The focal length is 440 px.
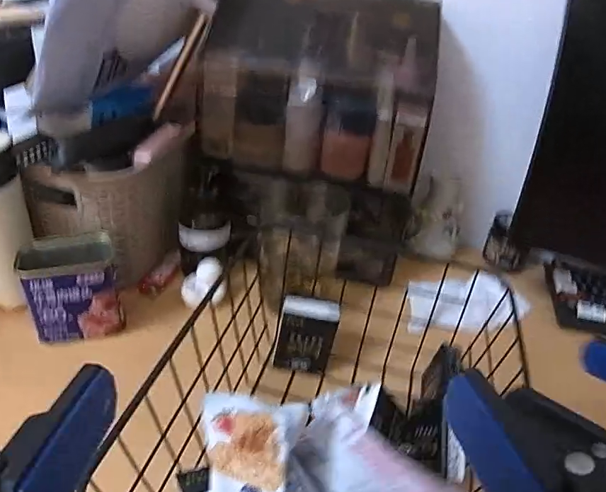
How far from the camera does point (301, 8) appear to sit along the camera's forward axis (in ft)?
1.40

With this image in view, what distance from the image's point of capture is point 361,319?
0.46 m

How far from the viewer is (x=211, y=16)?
43.0 cm

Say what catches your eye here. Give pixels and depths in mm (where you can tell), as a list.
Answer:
- snack packets [277, 485]: 201 mm
- small black box [307, 332]: 362 mm
- purple tin [72, 289]: 343 mm
- black wire basket [171, 374]
- woven basket [122, 204]: 390 mm

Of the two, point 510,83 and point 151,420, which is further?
point 510,83

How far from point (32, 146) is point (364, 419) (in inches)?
16.73

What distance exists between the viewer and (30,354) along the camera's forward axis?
13.87 inches

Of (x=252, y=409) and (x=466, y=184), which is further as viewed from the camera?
(x=466, y=184)

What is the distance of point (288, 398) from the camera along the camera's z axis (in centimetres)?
36.0

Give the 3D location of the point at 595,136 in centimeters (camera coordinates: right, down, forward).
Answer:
(29.1, -10.7, 35.0)

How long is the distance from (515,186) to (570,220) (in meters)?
0.16

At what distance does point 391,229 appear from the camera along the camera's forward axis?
47.1 centimetres

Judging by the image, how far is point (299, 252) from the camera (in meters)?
0.40

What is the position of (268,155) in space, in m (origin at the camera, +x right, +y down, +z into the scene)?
(-0.036, -0.096, 0.456)

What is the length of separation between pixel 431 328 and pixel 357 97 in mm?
254

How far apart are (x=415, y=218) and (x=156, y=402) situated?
15.12 inches

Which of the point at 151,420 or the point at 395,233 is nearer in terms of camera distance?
the point at 151,420

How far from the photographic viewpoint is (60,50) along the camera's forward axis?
0.32m
